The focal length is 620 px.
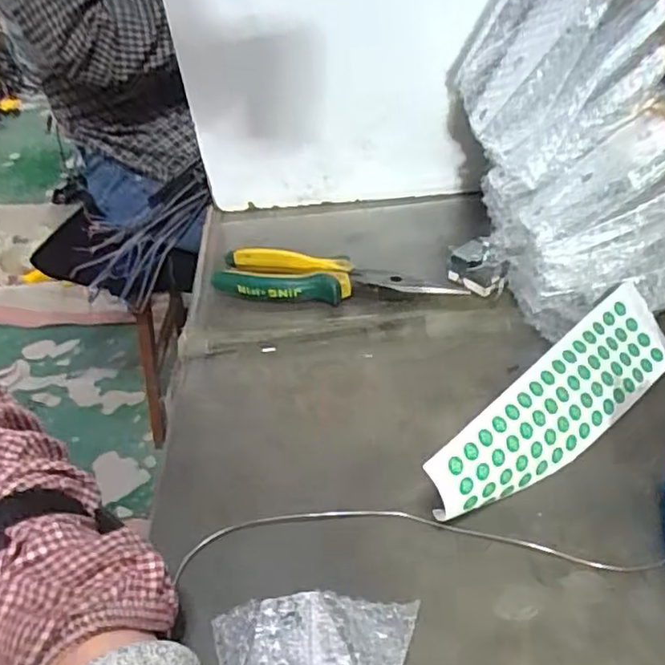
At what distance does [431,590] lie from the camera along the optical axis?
302 mm

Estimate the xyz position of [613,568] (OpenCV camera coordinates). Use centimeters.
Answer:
(14.6, 12.3, 30.0)

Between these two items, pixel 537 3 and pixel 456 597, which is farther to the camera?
pixel 537 3

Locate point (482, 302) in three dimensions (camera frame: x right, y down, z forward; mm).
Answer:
(117, -20, 482)

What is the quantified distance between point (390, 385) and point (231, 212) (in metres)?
0.280

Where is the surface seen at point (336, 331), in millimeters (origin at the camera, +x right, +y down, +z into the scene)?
(4, 3, 469)

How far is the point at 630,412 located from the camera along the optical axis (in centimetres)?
37.3

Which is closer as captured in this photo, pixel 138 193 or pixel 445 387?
pixel 445 387

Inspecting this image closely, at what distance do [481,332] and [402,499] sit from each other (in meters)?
0.162

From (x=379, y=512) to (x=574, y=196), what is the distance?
0.786 feet

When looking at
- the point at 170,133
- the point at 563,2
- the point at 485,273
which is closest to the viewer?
the point at 563,2

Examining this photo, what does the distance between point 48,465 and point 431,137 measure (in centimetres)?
43.0

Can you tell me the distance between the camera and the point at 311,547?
330 millimetres

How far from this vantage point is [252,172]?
0.605m

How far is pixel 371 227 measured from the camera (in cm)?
57.6

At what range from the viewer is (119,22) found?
929mm

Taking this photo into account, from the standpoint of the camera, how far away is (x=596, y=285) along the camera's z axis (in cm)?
41.7

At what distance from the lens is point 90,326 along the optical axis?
5.856 ft

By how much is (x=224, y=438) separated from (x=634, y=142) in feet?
1.060

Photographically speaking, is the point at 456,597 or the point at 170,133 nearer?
the point at 456,597

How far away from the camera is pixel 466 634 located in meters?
0.281

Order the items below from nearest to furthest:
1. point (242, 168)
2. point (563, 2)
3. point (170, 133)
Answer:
1. point (563, 2)
2. point (242, 168)
3. point (170, 133)

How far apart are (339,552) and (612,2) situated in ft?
1.203
